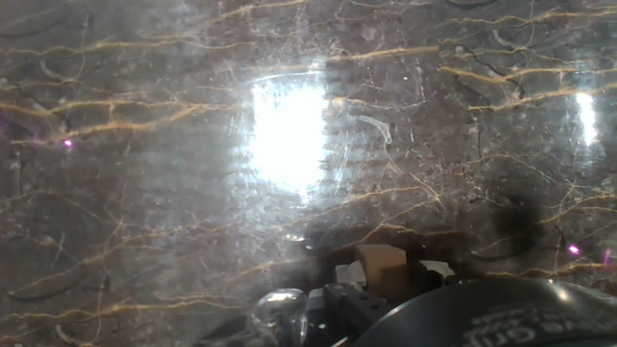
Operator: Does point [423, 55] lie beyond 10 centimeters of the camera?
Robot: yes
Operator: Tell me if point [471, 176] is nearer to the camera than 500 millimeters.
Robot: yes
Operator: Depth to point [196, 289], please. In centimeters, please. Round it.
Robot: 24 centimeters
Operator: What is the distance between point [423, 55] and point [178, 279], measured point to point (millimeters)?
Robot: 188 millimeters
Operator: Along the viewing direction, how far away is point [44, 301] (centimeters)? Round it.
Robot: 24 centimeters
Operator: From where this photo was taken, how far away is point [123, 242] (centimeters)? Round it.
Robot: 24 centimeters
